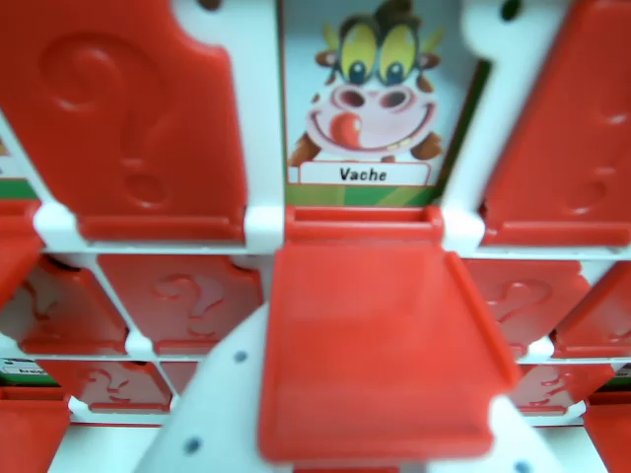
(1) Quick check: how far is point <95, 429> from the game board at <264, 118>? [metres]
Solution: around 0.15 m
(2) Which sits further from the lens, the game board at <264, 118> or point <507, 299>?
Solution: point <507, 299>
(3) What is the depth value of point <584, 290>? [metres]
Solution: around 0.07 m
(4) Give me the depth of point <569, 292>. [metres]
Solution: around 0.07 m
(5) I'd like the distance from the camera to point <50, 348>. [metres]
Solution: around 0.08 m
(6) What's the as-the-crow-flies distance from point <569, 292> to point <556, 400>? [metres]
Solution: around 0.06 m
